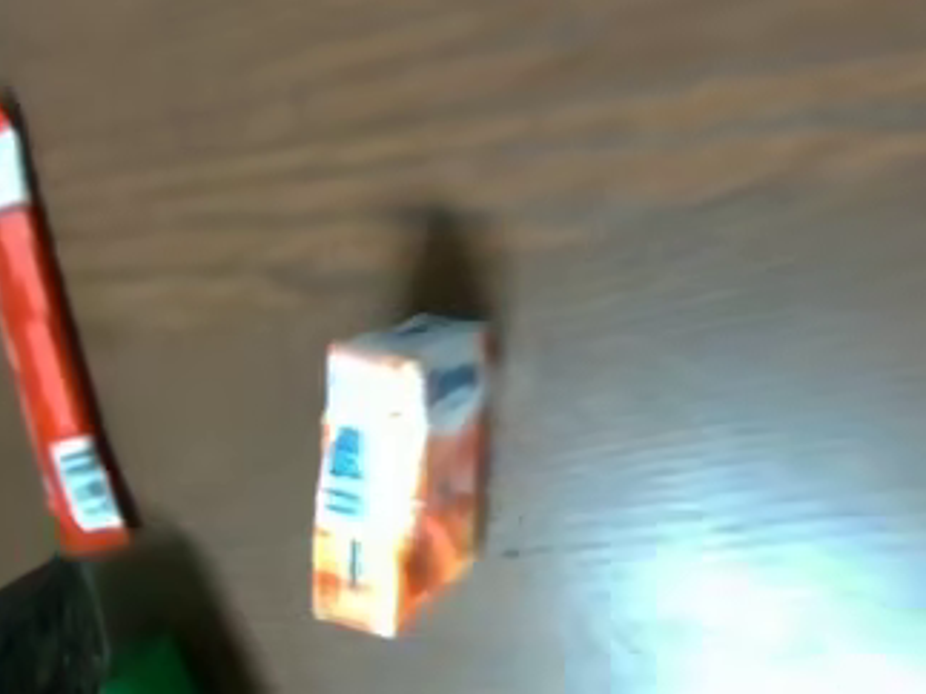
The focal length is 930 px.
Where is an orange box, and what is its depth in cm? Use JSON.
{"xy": [408, 374], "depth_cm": 22.2}
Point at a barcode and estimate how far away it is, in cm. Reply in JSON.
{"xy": [81, 474], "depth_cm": 31.7}
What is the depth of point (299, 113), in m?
0.284
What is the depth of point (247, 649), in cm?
31.7
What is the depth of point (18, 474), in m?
0.342
